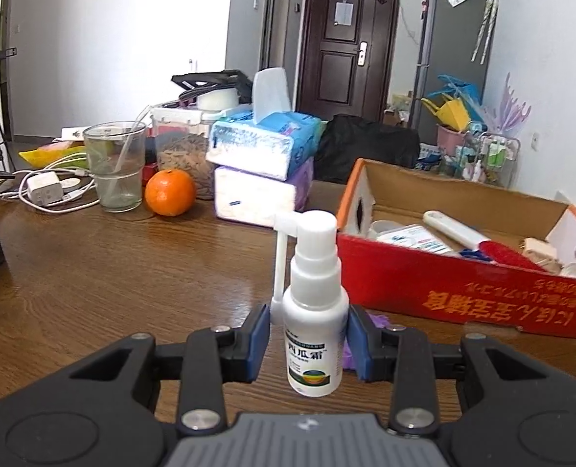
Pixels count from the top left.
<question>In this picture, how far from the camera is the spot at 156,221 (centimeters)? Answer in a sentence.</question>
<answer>The spot at 156,221 appears at a camera distance of 42 cm.</answer>
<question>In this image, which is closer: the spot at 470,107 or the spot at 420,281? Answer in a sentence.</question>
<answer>Between the spot at 470,107 and the spot at 420,281, the one closer to the camera is the spot at 420,281.</answer>
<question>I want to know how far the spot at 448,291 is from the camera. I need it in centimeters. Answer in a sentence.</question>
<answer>The camera's distance to the spot at 448,291 comes out to 28 cm.</answer>
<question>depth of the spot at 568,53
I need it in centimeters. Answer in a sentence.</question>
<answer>The range from the camera to the spot at 568,53 is 110 cm.</answer>
